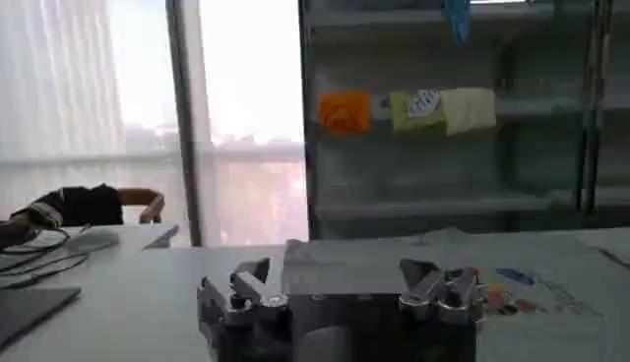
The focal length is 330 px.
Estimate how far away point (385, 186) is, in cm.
154.5
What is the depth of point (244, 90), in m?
1.760
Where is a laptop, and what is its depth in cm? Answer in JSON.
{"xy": [30, 306], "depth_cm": 45.9}
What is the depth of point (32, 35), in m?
1.799
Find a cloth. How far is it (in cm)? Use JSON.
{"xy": [345, 107], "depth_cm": 116.7}
